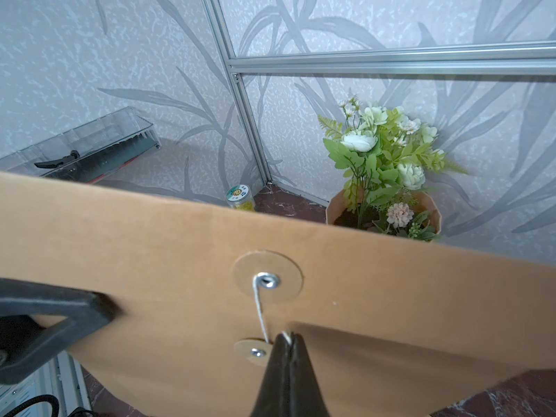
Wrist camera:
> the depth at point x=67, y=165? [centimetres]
~44.8 cm
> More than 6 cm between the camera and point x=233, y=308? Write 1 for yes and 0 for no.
1
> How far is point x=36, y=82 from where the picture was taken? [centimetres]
~47.2 cm
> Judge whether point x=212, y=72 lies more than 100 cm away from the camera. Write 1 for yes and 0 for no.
0
